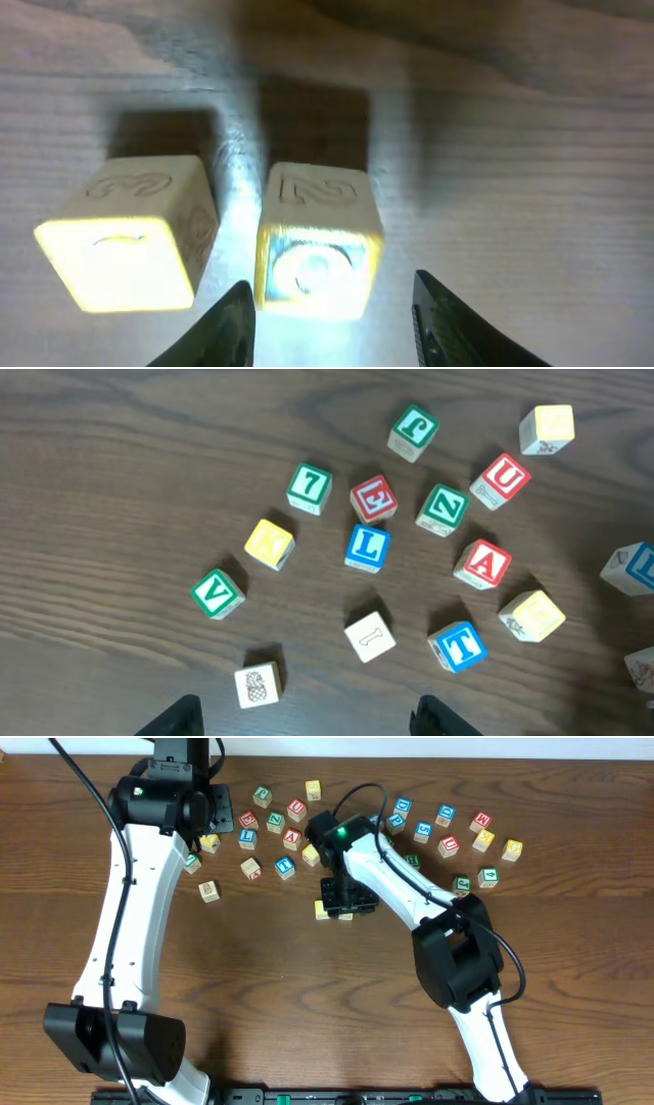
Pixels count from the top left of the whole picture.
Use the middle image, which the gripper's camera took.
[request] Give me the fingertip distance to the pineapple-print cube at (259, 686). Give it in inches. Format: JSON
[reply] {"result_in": 8.9}
